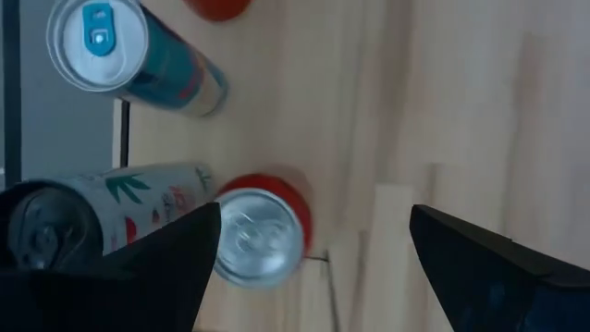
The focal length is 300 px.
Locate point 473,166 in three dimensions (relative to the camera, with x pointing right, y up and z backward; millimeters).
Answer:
(187, -1, -311)

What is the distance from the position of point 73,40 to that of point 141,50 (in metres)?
0.035

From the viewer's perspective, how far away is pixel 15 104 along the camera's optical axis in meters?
1.211

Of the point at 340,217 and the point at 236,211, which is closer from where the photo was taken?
the point at 236,211

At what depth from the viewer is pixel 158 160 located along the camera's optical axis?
28.6 centimetres

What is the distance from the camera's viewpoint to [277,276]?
159mm

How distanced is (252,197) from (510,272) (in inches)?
4.64

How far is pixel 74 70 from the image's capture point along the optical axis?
0.490 feet

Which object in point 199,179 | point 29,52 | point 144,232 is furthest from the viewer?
point 29,52

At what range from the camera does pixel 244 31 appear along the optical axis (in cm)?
27.4

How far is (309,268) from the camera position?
1.076 feet

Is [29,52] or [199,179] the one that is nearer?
[199,179]

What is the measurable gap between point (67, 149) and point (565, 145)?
4.934 feet

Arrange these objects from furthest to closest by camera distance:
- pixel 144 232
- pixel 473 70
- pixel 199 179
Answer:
1. pixel 473 70
2. pixel 199 179
3. pixel 144 232

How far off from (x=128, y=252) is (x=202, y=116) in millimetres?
222

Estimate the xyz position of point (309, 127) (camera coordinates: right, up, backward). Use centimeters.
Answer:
(1.3, 3.6, -27.7)

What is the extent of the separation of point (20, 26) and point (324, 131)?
154.0 centimetres

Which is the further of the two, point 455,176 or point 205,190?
point 455,176

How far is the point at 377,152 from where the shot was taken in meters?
0.316

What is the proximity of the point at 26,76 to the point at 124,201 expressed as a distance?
4.915 ft

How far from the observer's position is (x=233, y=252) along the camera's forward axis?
0.533ft

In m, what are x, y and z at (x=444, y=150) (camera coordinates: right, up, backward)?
(0.157, 0.017, -0.312)

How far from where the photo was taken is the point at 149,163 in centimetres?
28.6
